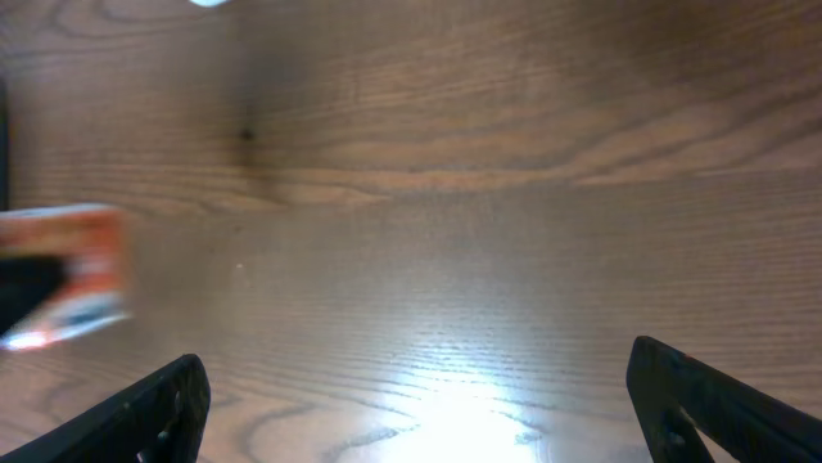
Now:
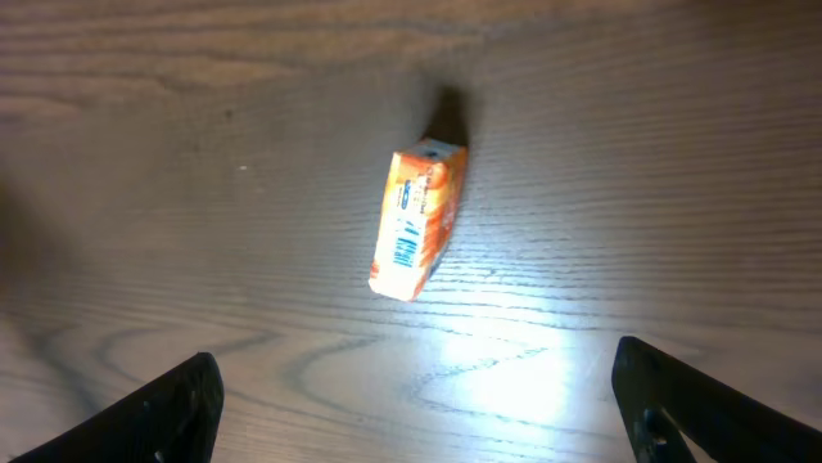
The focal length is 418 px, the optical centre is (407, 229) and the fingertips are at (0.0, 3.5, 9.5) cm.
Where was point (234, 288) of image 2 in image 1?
[215, 357]
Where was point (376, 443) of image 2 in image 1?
out of view
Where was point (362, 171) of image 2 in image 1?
[321, 275]
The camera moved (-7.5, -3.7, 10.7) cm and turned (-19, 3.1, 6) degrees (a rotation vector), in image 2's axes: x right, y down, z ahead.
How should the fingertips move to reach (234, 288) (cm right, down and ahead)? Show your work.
Same point in image 1: (215, 357)
Lens distortion: small
With the camera's turn undone = (215, 357) rotated by (19, -3.1, -6) degrees = (205, 236)
Parallax in y = 236 - 288 = -52 px
Pixels from centre = 236 - 229 = 7 px
Depth = (focal length * move down - pixels from centre * move ahead) / parallax = (418 * (-3.7) - 7 * 10.7) / (-52) = (-1546.6 - 74.9) / (-52) = -1621.5 / (-52) = 31.2 cm
Right of the camera = (x - centre x) * depth / focal length = (234 - 407) * 31.2 / 418 = -12.9 cm
Down from the camera = (y - centre y) * depth / focal length = (288 - 229) * 31.2 / 418 = 4.4 cm
Offset = (right, down, depth) - fingertips = (-12.9, 4.4, 31.2) - (0.0, 3.5, 9.5) = (-12.9, 0.9, 21.7) cm
Between the fingers? no
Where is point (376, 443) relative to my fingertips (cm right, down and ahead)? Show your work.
Same point in image 1: out of view, so can't triangulate
Depth by eye ≈ 32.6 cm
Right of the camera = (x - centre x) * depth / focal length = (376 - 407) * 32.6 / 418 = -2.4 cm
Down from the camera = (y - centre y) * depth / focal length = (443 - 229) * 32.6 / 418 = 16.7 cm
Offset = (right, down, depth) - fingertips = (-2.4, 16.7, 32.6) - (0.0, 3.5, 9.5) = (-2.4, 13.2, 23.1) cm
Between the fingers? no
